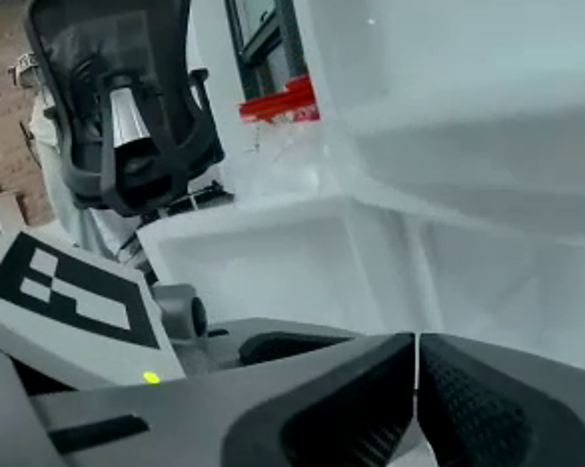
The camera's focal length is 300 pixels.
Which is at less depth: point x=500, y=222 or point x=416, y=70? point x=500, y=222
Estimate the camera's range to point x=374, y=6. 153mm
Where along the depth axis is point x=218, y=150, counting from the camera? 1116mm
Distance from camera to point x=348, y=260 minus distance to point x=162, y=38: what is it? -584mm
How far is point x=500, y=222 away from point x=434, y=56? 98mm
